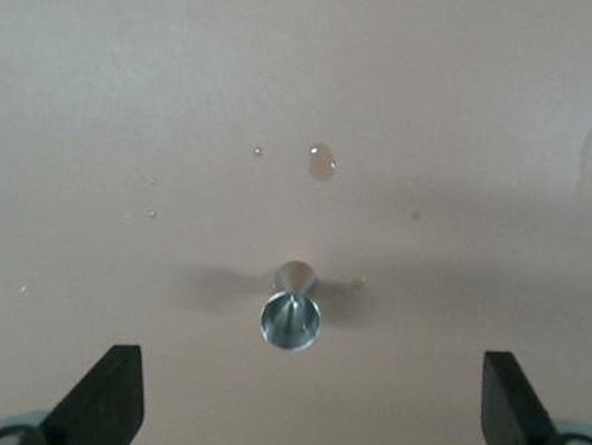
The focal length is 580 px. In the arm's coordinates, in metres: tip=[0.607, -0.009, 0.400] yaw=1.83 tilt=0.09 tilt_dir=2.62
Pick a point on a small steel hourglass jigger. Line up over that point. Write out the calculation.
Small steel hourglass jigger: pixel (296, 317)
Spot straight below the gripper: (312, 214)
Error right in the image ≈ -0.015 m
Error up in the image ≈ -0.073 m
Image right, in the arm's axes = (cos(yaw), sin(yaw)) = (cos(1.83), sin(1.83)) = (-0.256, 0.967)
Image up, in the arm's axes = (-sin(yaw), cos(yaw)) = (-0.967, -0.256)
Move = error right · image right + error up · image up = -0.015 · (-0.256, 0.967) + (-0.073) · (-0.967, -0.256) = (0.074, 0.004) m
Goal = tip + move = (0.607, -0.009) + (0.074, 0.004) = (0.681, -0.005) m
Length of the move = √(0.074² + 0.004²) = 0.074 m
Lined up already (within 0.02 m)? 0.074 ≥ 0.02, so no
